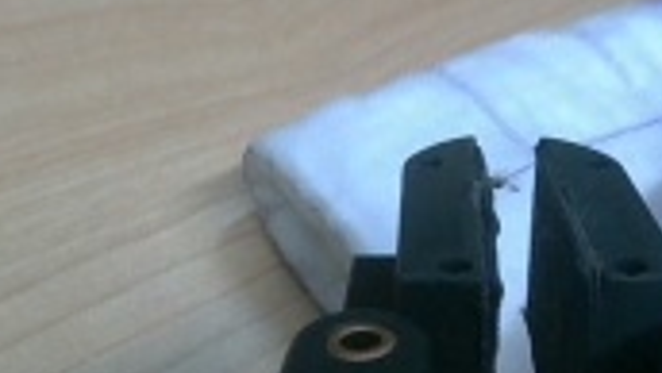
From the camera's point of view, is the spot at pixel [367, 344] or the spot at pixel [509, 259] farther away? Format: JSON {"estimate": "spot at pixel [509, 259]"}
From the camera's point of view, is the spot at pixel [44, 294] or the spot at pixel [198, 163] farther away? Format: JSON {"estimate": "spot at pixel [198, 163]"}
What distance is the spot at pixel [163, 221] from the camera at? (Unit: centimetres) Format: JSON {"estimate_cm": 16.8}
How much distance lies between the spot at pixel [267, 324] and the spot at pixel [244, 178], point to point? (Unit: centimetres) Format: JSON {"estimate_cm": 3.5}
